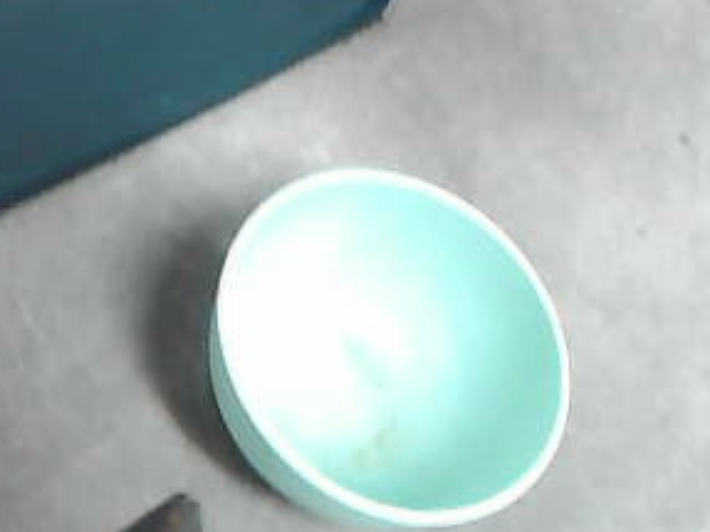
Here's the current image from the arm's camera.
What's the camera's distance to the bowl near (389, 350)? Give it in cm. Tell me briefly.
The camera sees the bowl near (389, 350) at a depth of 41 centimetres.
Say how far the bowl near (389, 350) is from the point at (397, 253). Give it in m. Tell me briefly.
The 3D distance between the bowl near (389, 350) and the point at (397, 253) comes to 0.04 metres.
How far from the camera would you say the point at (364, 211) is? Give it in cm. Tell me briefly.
The z-distance from the camera to the point at (364, 211) is 40 centimetres.
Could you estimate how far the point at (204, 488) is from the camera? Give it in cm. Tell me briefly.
In camera coordinates, the point at (204, 488) has a depth of 36 centimetres.
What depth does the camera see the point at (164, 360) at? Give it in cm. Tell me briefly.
Along the camera's viewing axis, the point at (164, 360) is 38 centimetres out.
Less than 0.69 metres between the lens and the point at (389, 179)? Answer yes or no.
Yes.
